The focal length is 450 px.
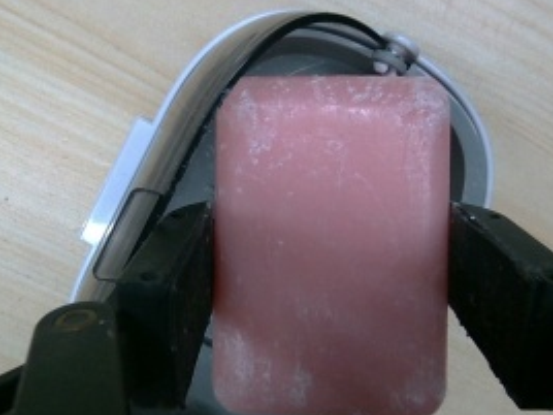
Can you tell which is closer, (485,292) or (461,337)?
(485,292)

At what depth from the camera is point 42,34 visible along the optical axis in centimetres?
15.2

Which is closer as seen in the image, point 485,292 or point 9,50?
point 485,292

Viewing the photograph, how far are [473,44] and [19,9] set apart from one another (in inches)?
6.08

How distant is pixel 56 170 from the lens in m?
0.159

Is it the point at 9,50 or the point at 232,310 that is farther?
the point at 9,50

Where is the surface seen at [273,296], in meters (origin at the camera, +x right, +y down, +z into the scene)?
(-0.001, 0.017, 0.087)

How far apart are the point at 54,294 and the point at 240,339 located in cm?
10.9

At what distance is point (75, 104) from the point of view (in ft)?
0.512

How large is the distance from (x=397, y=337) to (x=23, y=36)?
0.152 metres

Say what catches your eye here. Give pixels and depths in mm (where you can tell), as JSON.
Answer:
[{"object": "pink soap bar", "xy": [329, 244], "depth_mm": 85}, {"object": "white soap dish", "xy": [126, 186]}]

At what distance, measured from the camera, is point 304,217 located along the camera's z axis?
8.6 cm

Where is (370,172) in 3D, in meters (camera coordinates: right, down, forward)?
(0.018, -0.007, 0.084)

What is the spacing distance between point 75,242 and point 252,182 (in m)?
0.104

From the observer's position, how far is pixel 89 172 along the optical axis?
0.160 m

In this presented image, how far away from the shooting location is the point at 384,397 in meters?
0.085

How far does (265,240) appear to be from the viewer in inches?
3.41

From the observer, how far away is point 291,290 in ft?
0.283
